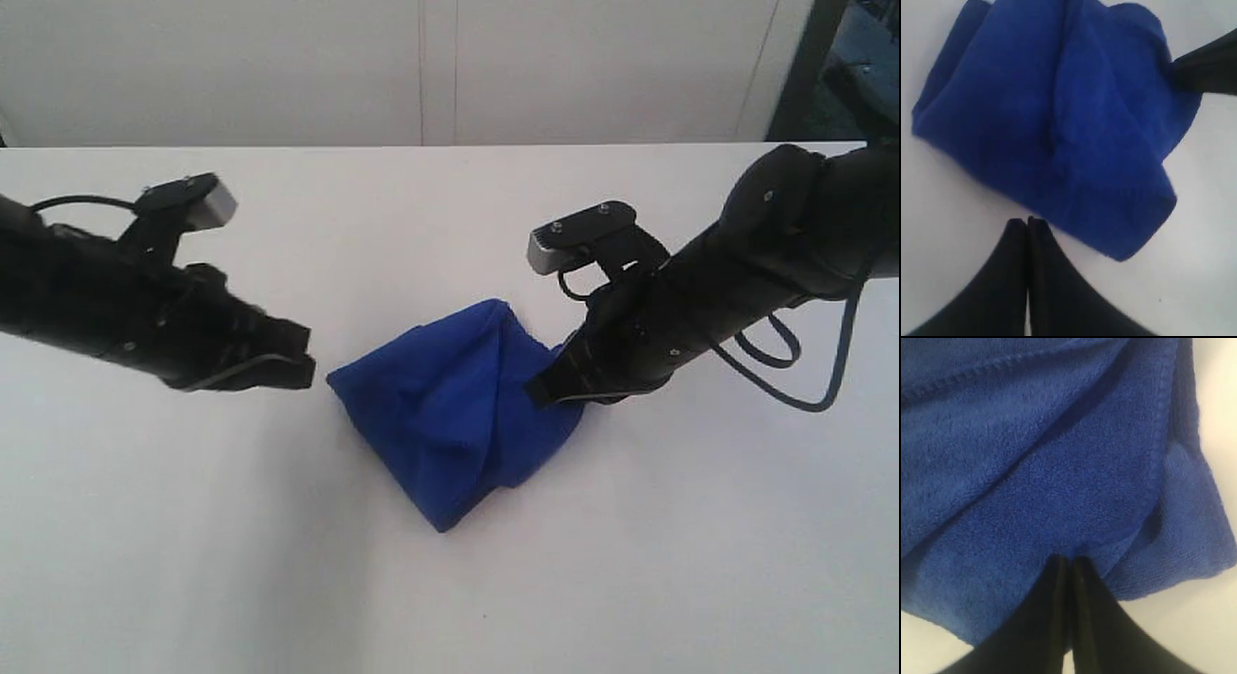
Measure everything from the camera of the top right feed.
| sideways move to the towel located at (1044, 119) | Right 1.4 centimetres |
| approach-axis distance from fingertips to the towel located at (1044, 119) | 12.9 centimetres |
